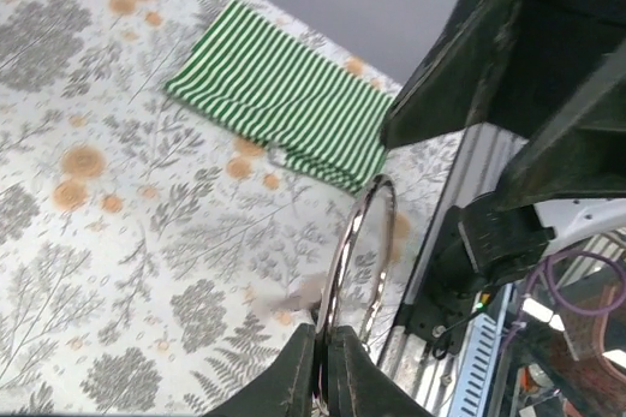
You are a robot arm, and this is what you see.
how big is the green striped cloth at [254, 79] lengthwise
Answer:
26.9 centimetres, roughly.
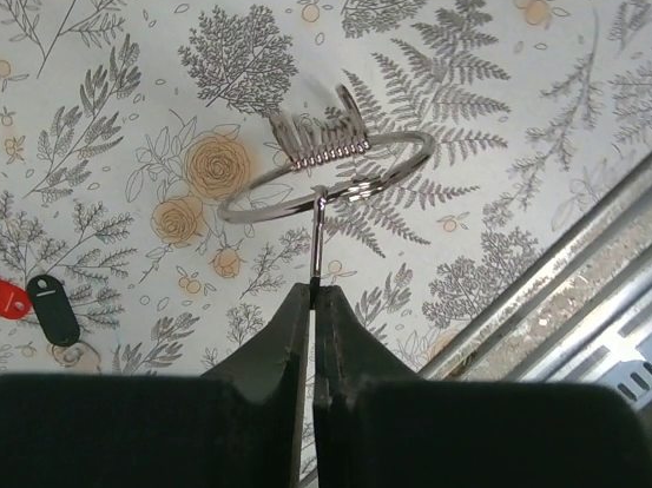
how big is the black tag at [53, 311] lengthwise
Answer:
4.7 centimetres, roughly.
